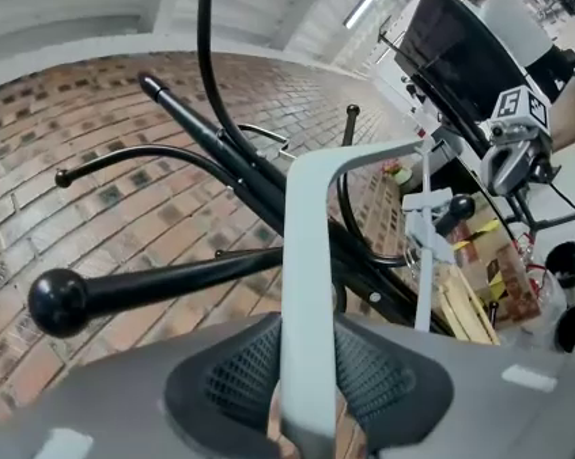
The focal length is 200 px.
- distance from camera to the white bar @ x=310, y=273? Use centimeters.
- around 11.6 cm
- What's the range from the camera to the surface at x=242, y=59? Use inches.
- around 43.2 in
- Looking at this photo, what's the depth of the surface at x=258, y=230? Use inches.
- around 20.9 in
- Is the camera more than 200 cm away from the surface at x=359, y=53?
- yes
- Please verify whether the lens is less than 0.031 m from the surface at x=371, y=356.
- no
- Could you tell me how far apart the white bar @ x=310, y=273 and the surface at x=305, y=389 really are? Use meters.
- around 0.062 m
